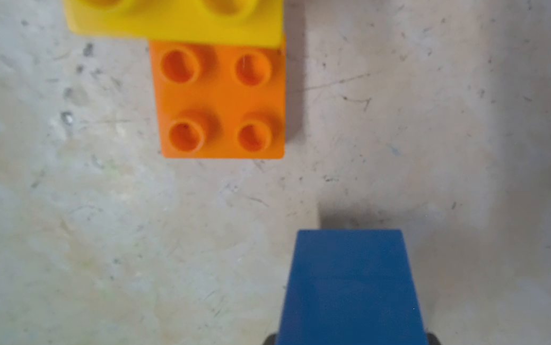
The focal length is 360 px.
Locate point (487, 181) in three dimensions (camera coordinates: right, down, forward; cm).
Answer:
(7.2, 0.3, 11.0)

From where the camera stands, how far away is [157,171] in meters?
0.11

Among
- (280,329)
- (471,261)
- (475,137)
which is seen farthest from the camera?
(471,261)

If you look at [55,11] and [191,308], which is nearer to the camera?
[55,11]

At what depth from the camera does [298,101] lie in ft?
0.33

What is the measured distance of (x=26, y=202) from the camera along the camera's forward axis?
0.12 m

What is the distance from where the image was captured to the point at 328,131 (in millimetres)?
105

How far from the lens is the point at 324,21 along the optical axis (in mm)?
91

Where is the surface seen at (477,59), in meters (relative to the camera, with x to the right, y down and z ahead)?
(0.059, -0.031, 0.092)

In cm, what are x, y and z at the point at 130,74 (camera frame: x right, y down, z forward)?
(-3.6, -2.4, 10.1)

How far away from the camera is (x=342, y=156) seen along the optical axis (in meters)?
0.11

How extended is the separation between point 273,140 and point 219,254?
5.0cm

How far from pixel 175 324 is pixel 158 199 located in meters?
0.05

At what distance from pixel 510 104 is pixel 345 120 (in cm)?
5.3

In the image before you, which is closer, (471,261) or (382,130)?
(382,130)

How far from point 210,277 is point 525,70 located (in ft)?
0.39

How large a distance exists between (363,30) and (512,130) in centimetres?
5.9

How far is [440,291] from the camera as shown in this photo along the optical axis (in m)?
0.13

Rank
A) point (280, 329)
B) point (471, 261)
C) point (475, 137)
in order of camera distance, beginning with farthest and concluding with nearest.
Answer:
1. point (471, 261)
2. point (475, 137)
3. point (280, 329)

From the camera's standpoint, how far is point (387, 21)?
0.09m

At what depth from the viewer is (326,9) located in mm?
89

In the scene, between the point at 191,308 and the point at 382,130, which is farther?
the point at 191,308

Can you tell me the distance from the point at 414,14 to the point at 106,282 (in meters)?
0.12
